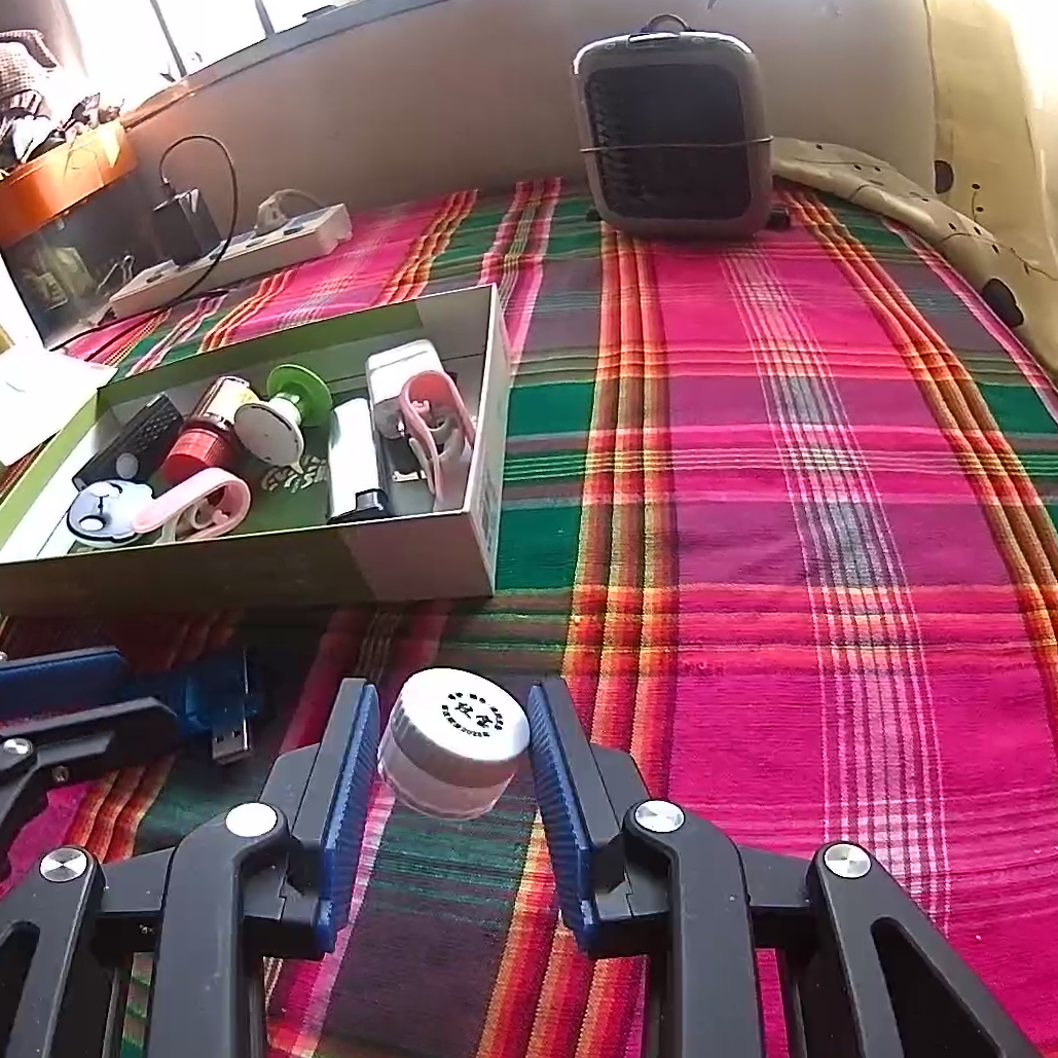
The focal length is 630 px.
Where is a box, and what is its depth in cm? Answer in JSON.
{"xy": [282, 570], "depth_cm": 19.2}
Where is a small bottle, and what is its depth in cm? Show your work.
Position in the image: (459, 737)
Edges: (389, 714), (511, 775)
Apparent size = √((511 - 389)² + (775 - 714)²) = 136 px
True size ≈ 2.5 cm
Depth = focal length × true size / apparent size = 630 × 2.5 / 136 = 11.6 cm
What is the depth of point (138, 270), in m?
0.713
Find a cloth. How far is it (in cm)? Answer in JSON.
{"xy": [818, 551], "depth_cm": 16.7}
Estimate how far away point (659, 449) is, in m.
0.216
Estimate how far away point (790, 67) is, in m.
0.364
